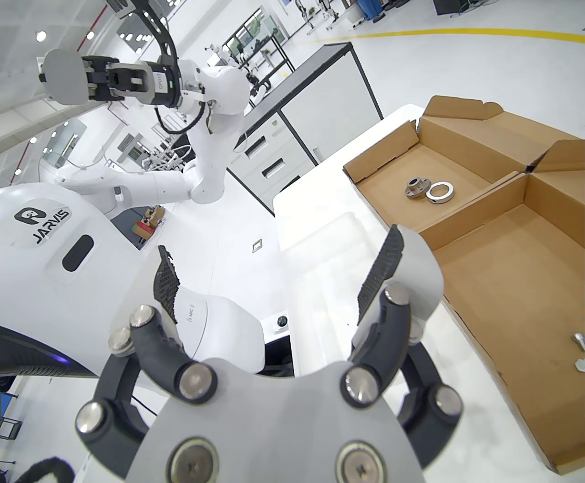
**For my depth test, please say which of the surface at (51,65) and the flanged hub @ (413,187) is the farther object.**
The flanged hub @ (413,187)

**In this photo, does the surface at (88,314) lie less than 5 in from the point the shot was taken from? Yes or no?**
No

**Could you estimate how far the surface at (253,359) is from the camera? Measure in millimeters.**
514 mm

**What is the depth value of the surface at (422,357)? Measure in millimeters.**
72 mm

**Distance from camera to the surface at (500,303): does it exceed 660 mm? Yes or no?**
No

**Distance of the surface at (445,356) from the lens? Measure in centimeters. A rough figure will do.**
29 cm

